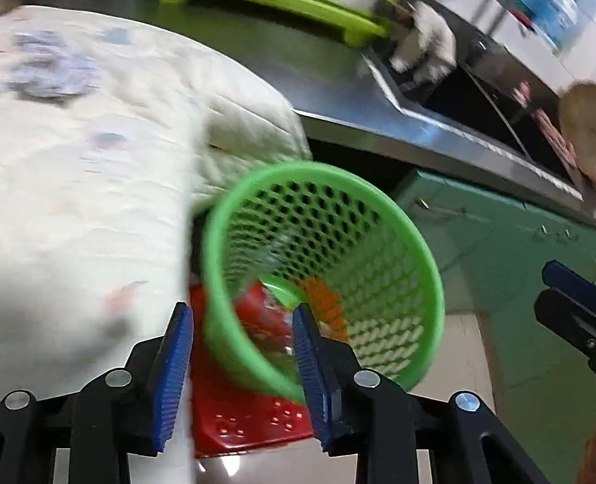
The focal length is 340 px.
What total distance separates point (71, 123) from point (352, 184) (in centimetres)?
31.1

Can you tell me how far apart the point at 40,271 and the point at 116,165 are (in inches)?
3.59

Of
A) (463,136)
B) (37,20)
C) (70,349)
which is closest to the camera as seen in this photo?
(70,349)

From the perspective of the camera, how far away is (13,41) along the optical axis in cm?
22.5

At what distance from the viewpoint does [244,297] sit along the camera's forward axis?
1.498ft

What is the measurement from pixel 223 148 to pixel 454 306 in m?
1.106

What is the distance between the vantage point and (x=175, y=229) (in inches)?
8.26

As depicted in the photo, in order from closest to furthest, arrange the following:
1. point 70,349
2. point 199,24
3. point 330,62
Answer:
point 70,349
point 199,24
point 330,62

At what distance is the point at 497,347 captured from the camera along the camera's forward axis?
50.00 inches

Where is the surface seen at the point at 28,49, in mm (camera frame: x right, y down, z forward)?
(-199, -148, 170)

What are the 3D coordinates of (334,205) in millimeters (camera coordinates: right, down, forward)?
(47, -46, 439)

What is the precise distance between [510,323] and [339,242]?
1.170 metres

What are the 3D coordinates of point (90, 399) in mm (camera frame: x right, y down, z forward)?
(-47, 38, 64)

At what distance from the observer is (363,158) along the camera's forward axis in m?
0.434

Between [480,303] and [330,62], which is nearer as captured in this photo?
[330,62]

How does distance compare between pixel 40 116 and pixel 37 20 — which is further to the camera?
pixel 37 20

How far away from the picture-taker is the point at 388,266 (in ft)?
1.440

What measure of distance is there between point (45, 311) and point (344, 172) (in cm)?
34.4

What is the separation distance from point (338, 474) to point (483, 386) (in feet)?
2.498

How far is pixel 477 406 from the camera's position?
0.066 m

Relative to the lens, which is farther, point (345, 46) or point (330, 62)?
point (345, 46)

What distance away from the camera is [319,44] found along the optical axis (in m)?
0.460

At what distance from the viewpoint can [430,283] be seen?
0.382m
